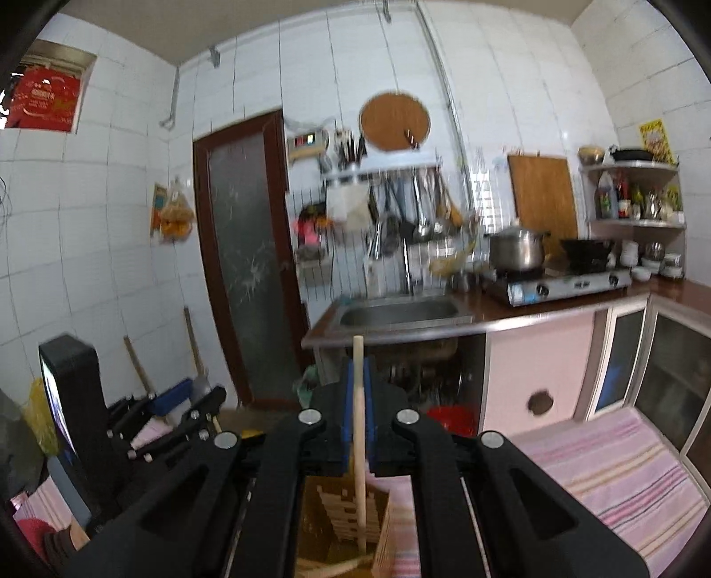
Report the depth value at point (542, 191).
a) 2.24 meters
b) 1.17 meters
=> b) 1.17 meters
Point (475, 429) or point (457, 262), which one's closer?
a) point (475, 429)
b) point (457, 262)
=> a) point (475, 429)
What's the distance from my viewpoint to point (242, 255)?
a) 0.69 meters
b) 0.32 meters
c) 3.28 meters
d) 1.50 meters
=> d) 1.50 meters
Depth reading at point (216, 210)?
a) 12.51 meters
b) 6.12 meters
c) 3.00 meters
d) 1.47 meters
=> d) 1.47 meters
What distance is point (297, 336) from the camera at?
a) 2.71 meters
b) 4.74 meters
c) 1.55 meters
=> c) 1.55 meters
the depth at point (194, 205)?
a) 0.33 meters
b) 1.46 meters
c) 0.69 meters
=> b) 1.46 meters
